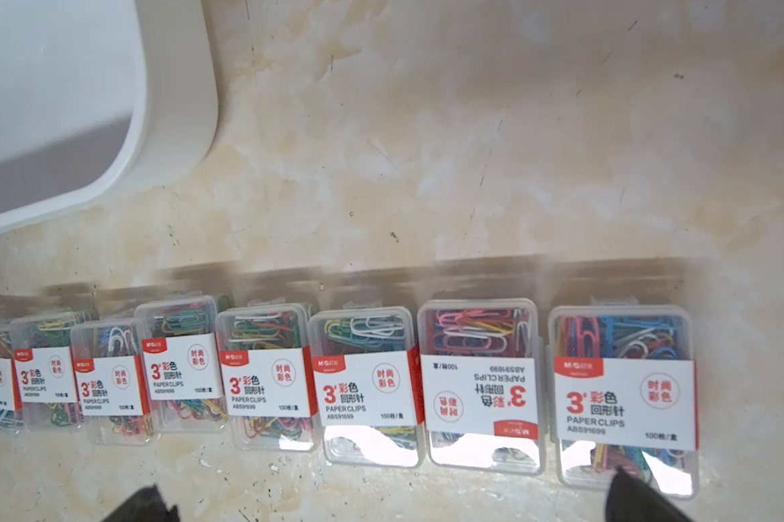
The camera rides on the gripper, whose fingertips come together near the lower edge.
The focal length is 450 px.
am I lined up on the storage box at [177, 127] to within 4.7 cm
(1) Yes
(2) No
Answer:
(2)
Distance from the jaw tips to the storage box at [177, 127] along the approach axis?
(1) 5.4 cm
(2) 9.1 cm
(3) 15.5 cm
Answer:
(3)
